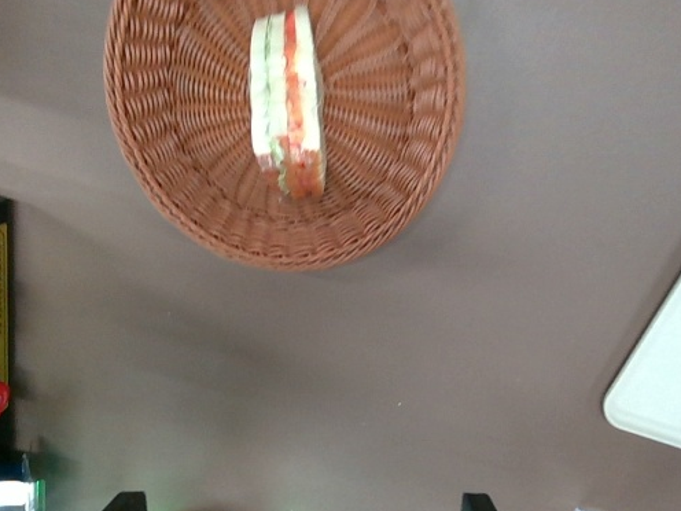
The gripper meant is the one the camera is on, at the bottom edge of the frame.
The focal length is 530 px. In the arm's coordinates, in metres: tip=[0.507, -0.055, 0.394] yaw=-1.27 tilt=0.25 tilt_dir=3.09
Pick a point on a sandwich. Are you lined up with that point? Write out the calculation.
Sandwich: at (284, 72)
Where the gripper would land: (365, 238)
Offset right in the image ≈ -0.061 m
Offset up in the image ≈ 0.135 m
Image right, in the arm's axes = (cos(yaw), sin(yaw)) = (cos(-1.27), sin(-1.27)) = (0.296, -0.955)
Image up, in the arm's axes = (-sin(yaw), cos(yaw)) = (0.955, 0.296)
Move = offset right · image right + offset up · image up = -0.061 · (0.296, -0.955) + 0.135 · (0.955, 0.296) = (0.111, 0.098) m
New position = tip + move = (0.507, -0.055) + (0.111, 0.098) = (0.618, 0.043) m
Length of the move = √(0.111² + 0.098²) = 0.148 m
Lined up (within 0.02 m)? 0.148 ≥ 0.02, so no
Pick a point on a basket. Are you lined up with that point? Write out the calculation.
Basket: at (177, 47)
Where the gripper would land: (365, 238)
Offset right in the image ≈ -0.167 m
Offset up in the image ≈ 0.160 m
Image right, in the arm's axes = (cos(yaw), sin(yaw)) = (cos(-1.27), sin(-1.27)) = (0.296, -0.955)
Image up, in the arm's axes = (-sin(yaw), cos(yaw)) = (0.955, 0.296)
Move = offset right · image right + offset up · image up = -0.167 · (0.296, -0.955) + 0.160 · (0.955, 0.296) = (0.103, 0.207) m
New position = tip + move = (0.507, -0.055) + (0.103, 0.207) = (0.610, 0.152) m
Length of the move = √(0.103² + 0.207²) = 0.231 m
Lined up (within 0.02 m)? 0.231 ≥ 0.02, so no
